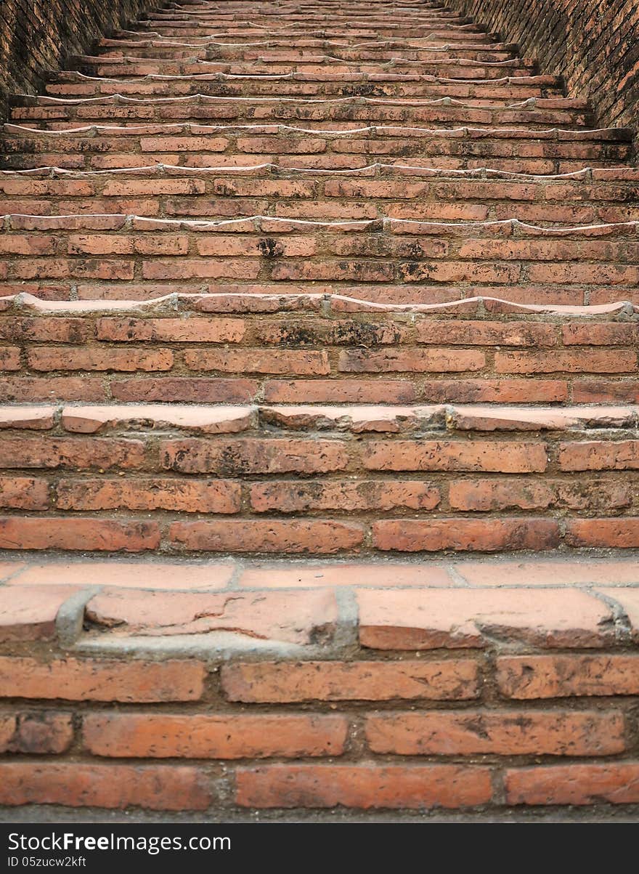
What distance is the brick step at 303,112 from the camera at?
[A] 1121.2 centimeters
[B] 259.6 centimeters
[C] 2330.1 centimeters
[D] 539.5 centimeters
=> B
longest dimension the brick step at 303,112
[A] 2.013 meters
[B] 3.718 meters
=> A
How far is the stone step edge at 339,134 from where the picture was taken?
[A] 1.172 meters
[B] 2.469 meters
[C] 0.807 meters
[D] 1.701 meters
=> B
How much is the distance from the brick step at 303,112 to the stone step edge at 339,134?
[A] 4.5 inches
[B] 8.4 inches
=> B
